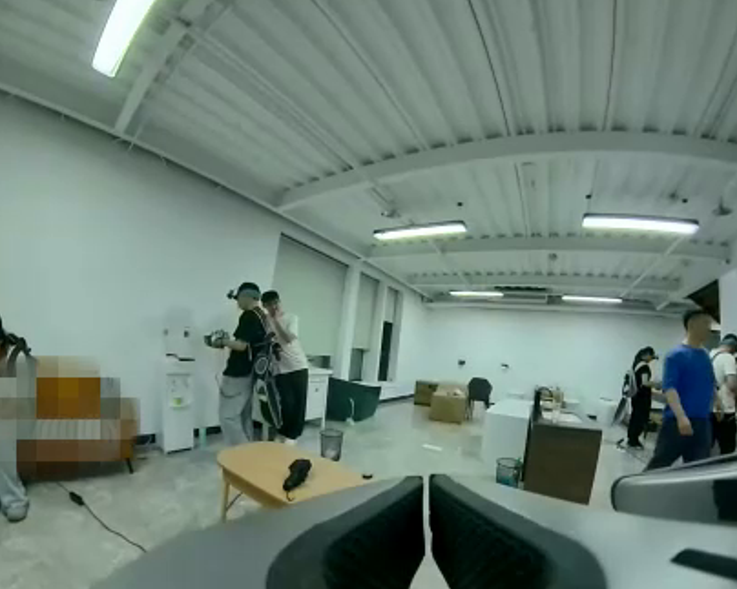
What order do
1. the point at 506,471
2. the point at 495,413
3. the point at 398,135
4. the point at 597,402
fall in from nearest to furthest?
the point at 506,471 < the point at 398,135 < the point at 495,413 < the point at 597,402

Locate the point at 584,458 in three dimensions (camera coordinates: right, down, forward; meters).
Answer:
(1.282, 0.958, 1.129)

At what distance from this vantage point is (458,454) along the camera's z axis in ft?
8.274

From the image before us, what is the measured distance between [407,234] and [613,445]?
3.989m

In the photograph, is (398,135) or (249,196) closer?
(398,135)

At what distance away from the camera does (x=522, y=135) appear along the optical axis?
1722mm

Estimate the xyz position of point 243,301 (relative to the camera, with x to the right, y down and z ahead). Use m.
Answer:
(-1.095, 0.040, 2.400)

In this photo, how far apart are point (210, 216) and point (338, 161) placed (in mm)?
1390

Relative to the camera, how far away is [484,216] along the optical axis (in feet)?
10.016

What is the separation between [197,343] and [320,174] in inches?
81.02

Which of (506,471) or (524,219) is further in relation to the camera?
(524,219)

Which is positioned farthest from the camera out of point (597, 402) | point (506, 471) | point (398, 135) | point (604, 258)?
point (597, 402)

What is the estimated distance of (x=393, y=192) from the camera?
2.967m

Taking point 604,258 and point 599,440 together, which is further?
point 604,258

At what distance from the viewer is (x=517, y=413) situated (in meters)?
2.430

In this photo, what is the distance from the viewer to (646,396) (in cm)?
222.4

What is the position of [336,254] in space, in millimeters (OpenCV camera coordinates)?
(-502, -631, 4416)

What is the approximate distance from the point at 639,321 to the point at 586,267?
170.0 centimetres

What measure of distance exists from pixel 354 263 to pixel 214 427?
319.4 cm

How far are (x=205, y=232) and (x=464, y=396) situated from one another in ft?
13.568

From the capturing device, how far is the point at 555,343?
4304 millimetres

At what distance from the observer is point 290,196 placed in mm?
3124

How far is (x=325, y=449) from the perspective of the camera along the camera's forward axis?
230.6cm
